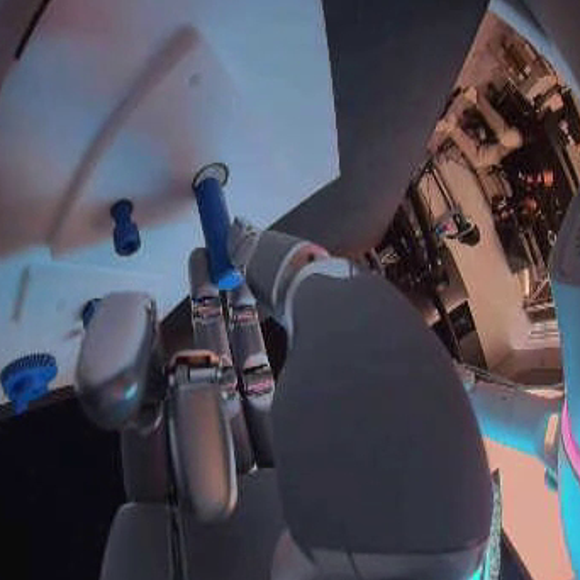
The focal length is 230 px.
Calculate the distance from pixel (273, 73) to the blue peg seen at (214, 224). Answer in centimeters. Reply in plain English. Straight-line distance, pixel (273, 73) to the blue peg seen at (214, 224): 7.2 centimetres.
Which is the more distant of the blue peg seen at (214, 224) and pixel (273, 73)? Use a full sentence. Of the pair the blue peg seen at (214, 224) and pixel (273, 73), the one farther out is the blue peg seen at (214, 224).
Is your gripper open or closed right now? My gripper is partly closed, with the fingers curled in.
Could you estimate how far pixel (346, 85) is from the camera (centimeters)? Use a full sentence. The image puts pixel (346, 85) at a depth of 12.4 centimetres.
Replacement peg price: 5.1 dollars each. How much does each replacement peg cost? Each replacement peg costs 5.1 dollars.
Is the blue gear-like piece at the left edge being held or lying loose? It is lying loose, away from the hand.
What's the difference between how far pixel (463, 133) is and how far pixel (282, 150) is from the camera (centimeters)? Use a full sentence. Relative to pixel (282, 150), pixel (463, 133) is further back by 150.3 centimetres.
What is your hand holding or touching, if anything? a blue cylindrical peg
